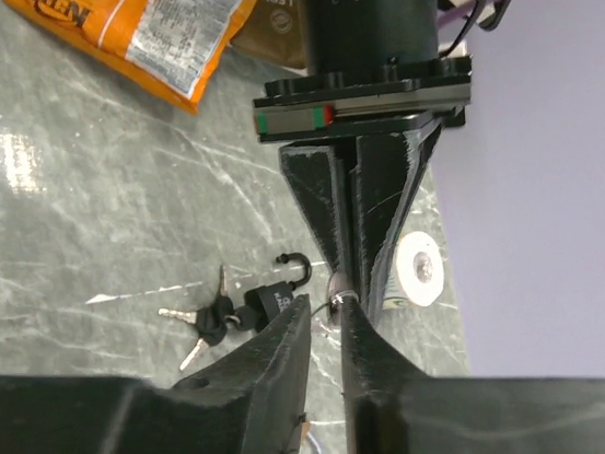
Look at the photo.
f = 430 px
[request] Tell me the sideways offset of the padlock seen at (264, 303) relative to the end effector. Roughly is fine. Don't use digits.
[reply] left eight centimetres
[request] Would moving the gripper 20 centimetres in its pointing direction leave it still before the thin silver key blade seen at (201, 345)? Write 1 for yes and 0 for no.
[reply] 0
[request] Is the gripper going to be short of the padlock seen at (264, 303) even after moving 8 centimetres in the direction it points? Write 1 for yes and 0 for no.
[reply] 1
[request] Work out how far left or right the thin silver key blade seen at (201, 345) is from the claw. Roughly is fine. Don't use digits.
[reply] left thirteen centimetres
